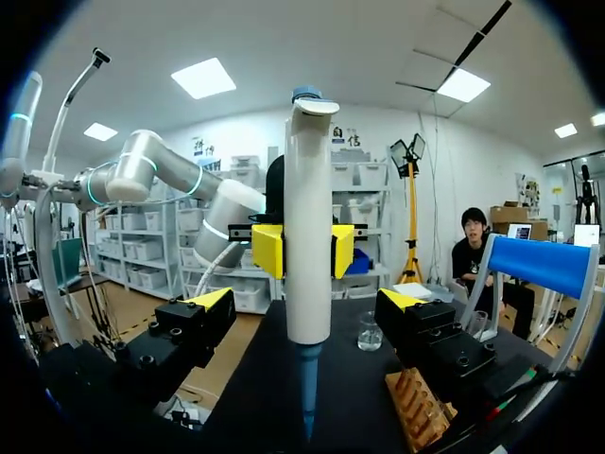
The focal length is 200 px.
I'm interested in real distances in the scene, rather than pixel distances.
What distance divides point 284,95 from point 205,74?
1.05 metres

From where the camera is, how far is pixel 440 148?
230.4 centimetres

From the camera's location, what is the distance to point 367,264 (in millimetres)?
1786

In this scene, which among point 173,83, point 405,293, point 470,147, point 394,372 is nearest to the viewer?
point 394,372

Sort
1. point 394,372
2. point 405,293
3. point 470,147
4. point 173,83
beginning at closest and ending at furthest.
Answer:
point 394,372, point 405,293, point 173,83, point 470,147

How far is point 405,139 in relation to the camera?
233.8cm

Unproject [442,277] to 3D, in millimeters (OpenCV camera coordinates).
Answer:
(1920, 802, 2249)

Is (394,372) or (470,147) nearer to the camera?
(394,372)

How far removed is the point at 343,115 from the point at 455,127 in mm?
1897

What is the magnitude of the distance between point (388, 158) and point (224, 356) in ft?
7.74

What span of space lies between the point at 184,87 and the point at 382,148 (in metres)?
2.58

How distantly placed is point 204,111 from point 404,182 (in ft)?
9.62

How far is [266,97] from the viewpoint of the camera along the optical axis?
221.6 centimetres

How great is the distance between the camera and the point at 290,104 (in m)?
2.42

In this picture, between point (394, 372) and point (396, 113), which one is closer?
point (394, 372)

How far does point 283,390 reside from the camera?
0.871ft

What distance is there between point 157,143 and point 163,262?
7.856 feet

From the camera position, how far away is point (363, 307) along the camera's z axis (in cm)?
62.5

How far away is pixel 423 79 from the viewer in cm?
159.1

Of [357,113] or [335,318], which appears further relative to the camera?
[357,113]

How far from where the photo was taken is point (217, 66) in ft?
4.64

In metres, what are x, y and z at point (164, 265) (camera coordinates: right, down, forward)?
(-1.803, 0.566, 2.012)

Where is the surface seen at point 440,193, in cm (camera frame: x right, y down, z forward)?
(184.7, -37.6, 229.9)
